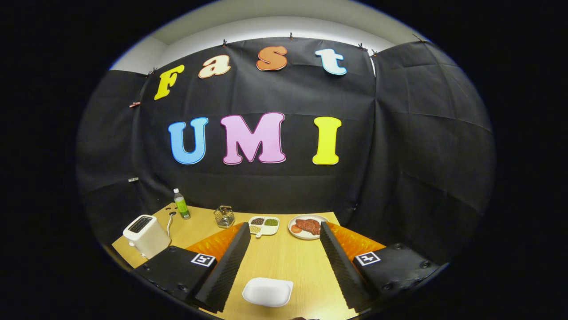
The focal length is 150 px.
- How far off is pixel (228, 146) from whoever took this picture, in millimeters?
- Roughly 778 mm.
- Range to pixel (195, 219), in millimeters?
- The camera is 675 mm from pixel (195, 219).
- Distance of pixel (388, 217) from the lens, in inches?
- Maybe 27.9 in.
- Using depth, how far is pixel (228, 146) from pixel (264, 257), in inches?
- ~26.5 in
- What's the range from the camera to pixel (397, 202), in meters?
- Around 0.669 m.
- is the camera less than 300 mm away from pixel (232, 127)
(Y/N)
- N
